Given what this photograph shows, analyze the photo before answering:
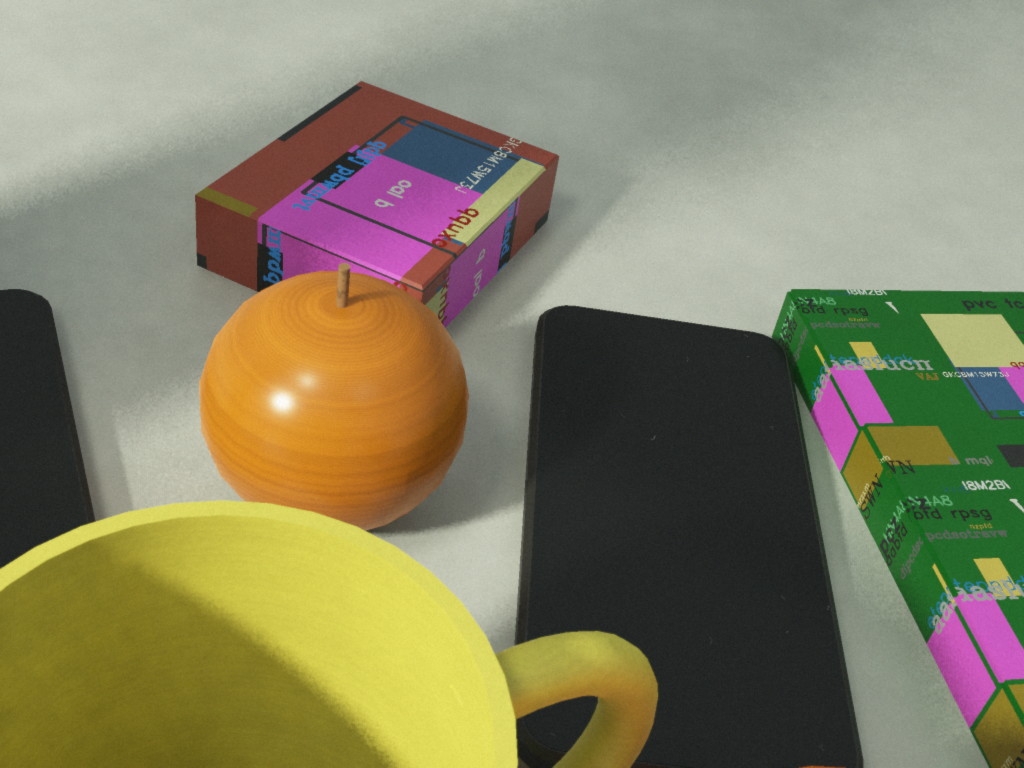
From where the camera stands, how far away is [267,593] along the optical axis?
198mm

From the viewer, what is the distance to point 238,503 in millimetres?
188

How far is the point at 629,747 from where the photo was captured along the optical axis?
0.692 feet

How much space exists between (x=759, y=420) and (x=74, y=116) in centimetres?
24.9

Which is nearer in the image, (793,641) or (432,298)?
(793,641)

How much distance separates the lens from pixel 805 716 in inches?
10.42

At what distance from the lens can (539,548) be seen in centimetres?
29.0

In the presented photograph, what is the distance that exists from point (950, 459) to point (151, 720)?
0.678 ft

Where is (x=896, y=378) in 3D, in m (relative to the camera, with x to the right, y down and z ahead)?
(0.105, -0.002, 0.343)

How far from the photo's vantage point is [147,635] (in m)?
0.199

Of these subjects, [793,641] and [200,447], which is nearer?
[793,641]

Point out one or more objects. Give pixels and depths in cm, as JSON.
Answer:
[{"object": "phone", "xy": [681, 541], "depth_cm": 29.8}]

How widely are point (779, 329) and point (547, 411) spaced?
0.088m

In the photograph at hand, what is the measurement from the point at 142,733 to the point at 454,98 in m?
0.303

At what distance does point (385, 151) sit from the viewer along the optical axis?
0.380m

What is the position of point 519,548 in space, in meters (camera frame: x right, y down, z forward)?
(0.002, 0.039, 0.300)

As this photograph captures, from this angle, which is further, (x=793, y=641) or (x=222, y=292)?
(x=222, y=292)

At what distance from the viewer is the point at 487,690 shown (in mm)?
169
